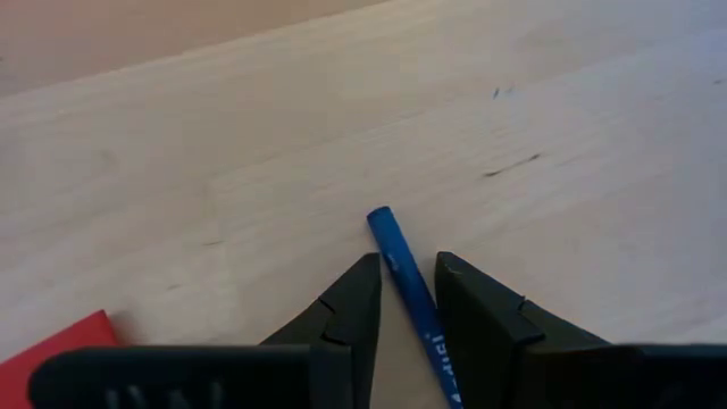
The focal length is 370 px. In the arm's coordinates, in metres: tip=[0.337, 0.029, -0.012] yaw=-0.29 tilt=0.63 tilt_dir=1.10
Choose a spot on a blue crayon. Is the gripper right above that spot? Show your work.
Blue crayon: at (403, 273)
Spot straight below the gripper: (400, 272)
Gap right in the image ≈ -0.001 m
Gap up in the image ≈ 0.000 m
Image right, in the arm's axes = (cos(yaw), sin(yaw)) = (cos(-0.29), sin(-0.29)) = (0.958, -0.286)
Image up, in the arm's axes = (-sin(yaw), cos(yaw)) = (0.286, 0.958)
Move = gap right × image right + gap up × image up = -0.001 × (0.958, -0.286) + 0.000 × (0.286, 0.958) = (-0.001, 0.000) m
Target = tip + move = (0.337, 0.029) + (-0.001, 0.000) = (0.336, 0.029) m
Distance to move = √((-0.001)² + 0.000²) = 0.001 m
Lined up (within 0.02 m)? 0.001 < 0.02, so yes
